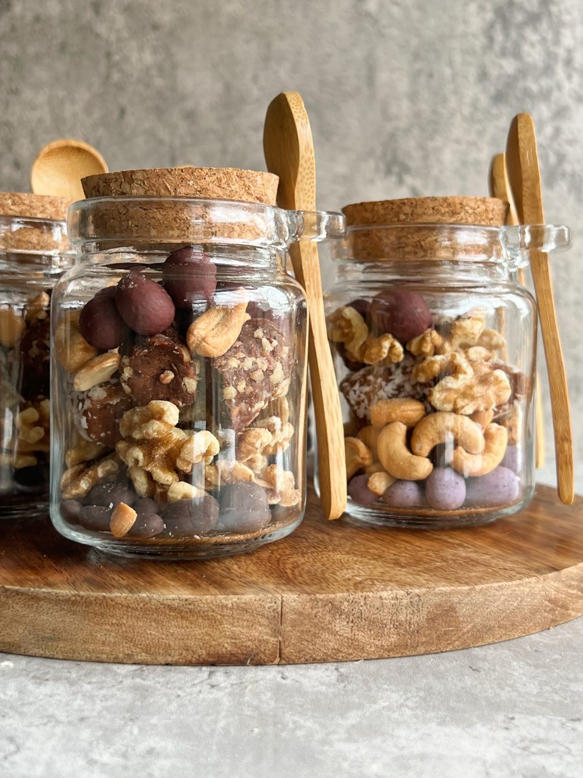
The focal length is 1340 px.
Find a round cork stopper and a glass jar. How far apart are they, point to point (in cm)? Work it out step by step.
Round cork stopper: pixel (186, 184), depth ≈ 37.7 cm
Glass jar: pixel (181, 377), depth ≈ 36.5 cm
Difference in the image plane ≈ 5.4 cm
Depth difference = 37.7 − 36.5 = 1.2 cm
Distance = √(difference in the image plane² + depth difference²) = √(5.4² + 1.2²) = 5.5 cm
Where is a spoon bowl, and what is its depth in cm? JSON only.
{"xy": [65, 168], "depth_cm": 47.7}
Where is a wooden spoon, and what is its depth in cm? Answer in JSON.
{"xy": [307, 272], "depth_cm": 41.8}
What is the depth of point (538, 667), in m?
0.358
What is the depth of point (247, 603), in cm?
35.7
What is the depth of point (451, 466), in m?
0.415
